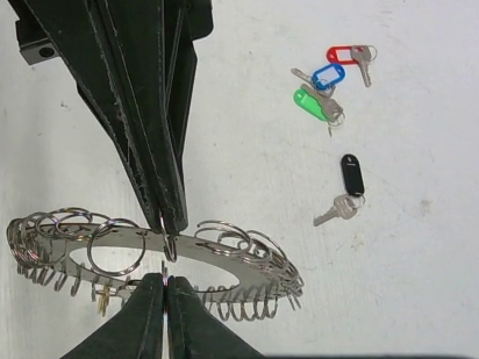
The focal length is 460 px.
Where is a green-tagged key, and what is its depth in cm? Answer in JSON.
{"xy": [304, 100], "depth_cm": 49.9}
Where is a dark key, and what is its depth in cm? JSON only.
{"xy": [350, 164], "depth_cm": 48.2}
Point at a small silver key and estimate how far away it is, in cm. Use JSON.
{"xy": [344, 208], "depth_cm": 46.9}
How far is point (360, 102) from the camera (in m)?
0.513
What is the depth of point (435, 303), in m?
0.457
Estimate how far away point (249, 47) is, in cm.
50.7
